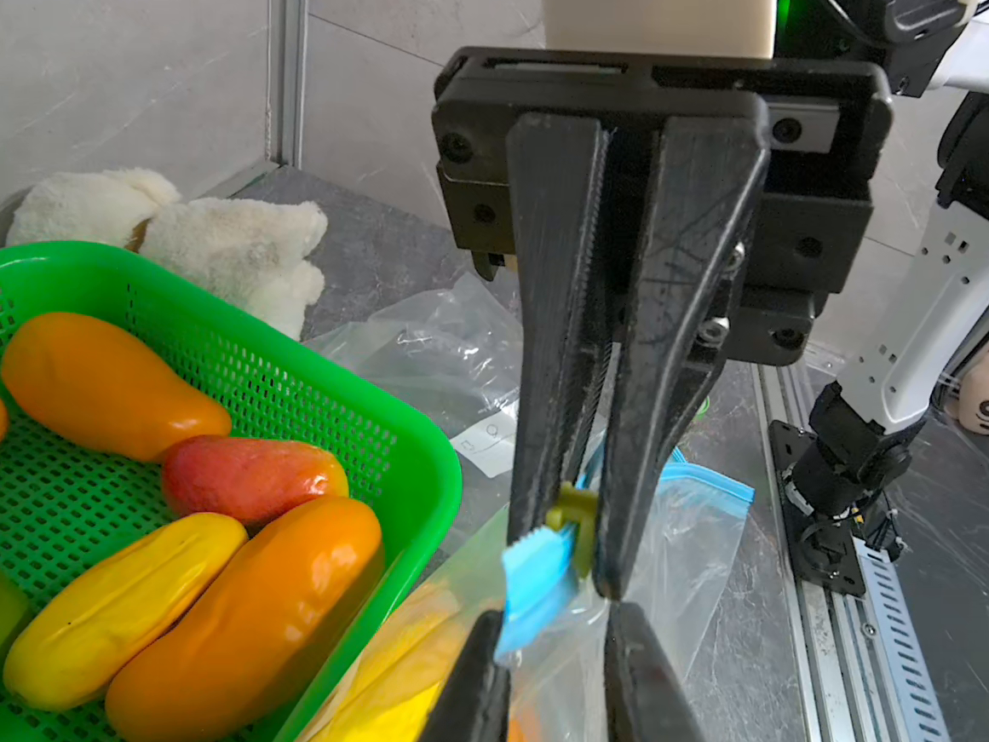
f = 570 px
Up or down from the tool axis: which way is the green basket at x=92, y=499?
down
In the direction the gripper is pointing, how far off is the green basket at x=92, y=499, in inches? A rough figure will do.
9
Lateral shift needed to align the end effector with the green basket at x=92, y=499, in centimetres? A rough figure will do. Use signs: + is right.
-32
